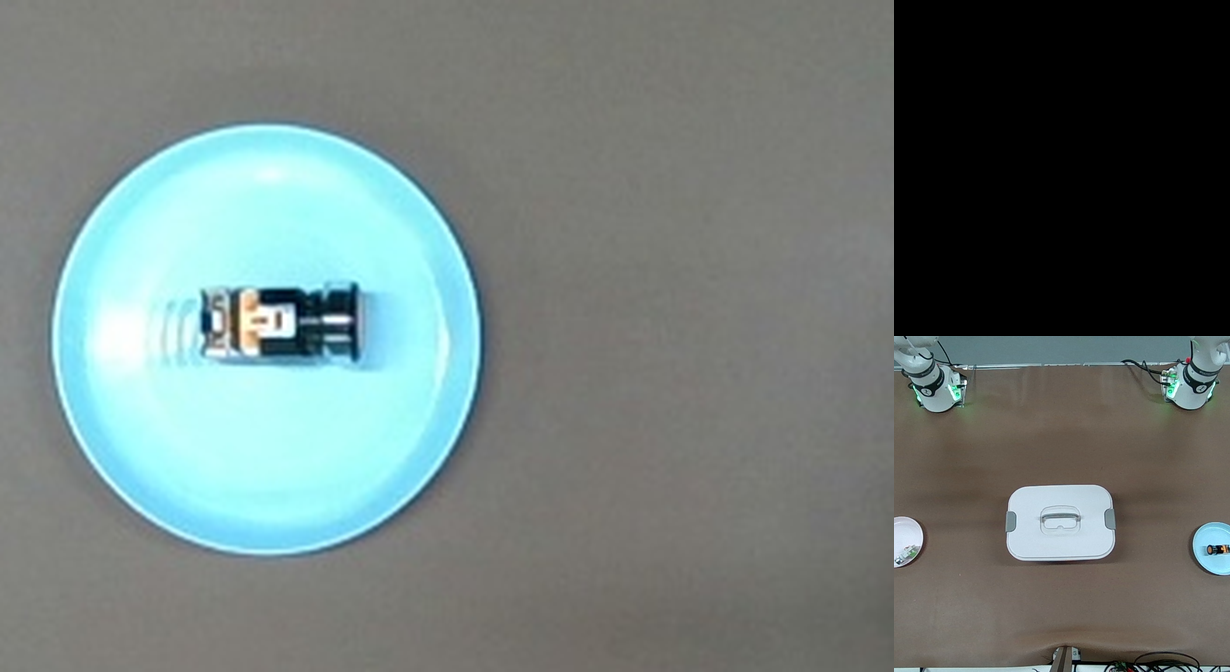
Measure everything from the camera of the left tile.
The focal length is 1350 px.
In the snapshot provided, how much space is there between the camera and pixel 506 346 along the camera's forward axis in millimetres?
615

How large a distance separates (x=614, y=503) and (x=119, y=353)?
0.758 feet

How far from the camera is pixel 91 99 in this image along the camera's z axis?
0.609 m

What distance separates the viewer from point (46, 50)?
0.609 m

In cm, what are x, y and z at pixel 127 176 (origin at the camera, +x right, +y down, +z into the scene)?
(-13.9, -6.8, 59.2)

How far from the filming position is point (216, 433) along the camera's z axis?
0.595 m

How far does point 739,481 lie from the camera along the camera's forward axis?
24.35 inches

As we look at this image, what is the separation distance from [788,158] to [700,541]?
0.177 m

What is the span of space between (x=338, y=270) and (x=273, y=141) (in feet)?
0.204

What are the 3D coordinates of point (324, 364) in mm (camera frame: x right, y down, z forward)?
(-54, 13, 601)

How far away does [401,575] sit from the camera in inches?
23.73

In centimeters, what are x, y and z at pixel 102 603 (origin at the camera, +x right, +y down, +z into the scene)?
(-15.5, 12.0, 59.0)

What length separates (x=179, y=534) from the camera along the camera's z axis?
1.898 feet

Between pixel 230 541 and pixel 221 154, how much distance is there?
16.9cm

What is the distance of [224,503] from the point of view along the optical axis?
592 millimetres

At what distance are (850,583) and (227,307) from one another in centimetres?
30.8

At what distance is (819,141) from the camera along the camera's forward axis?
0.634 metres

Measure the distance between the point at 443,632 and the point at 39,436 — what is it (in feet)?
0.661
